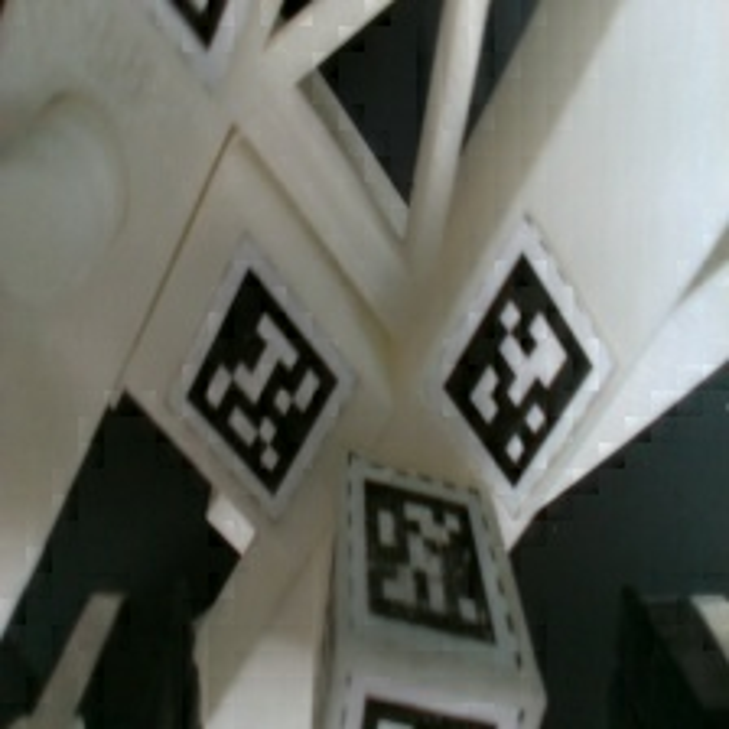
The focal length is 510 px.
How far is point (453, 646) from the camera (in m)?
0.076
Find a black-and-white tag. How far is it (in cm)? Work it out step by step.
Location: (261, 385)
Edge pixels: (199, 433), (314, 333)
Size in pixels = √((314 - 199)² + (433 - 333)²) = 152 px
Real size ≈ 2.6 cm
Distance = focal length · real size / size in pixels = 510 · 2.6 / 152 = 8.7 cm
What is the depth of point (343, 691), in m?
0.072
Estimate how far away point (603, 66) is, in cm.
7.2
